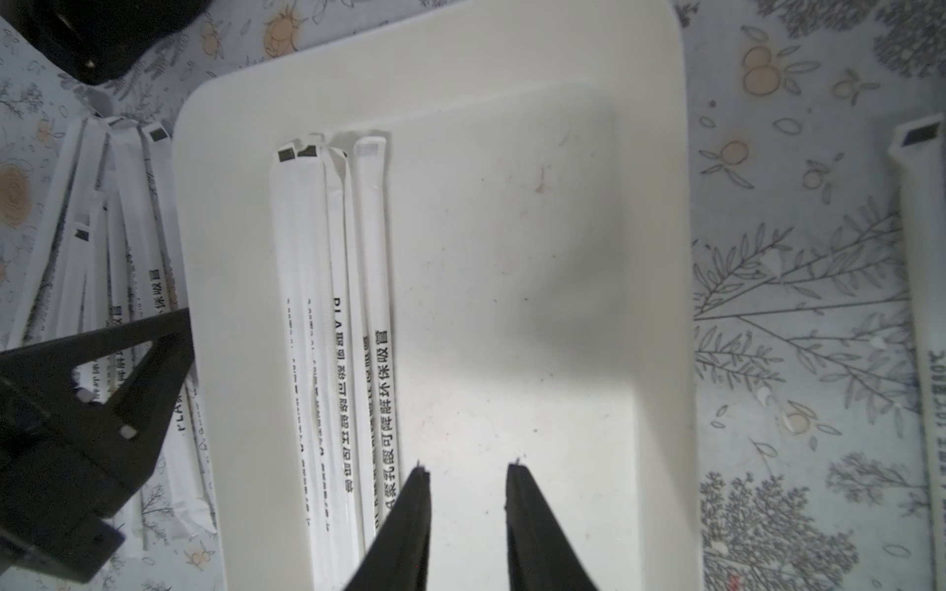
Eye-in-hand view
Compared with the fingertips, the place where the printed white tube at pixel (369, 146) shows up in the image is higher.
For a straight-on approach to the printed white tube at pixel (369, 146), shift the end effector 1.8 inches left and 3.0 inches up.
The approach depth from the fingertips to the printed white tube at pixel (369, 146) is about 3.9 inches.
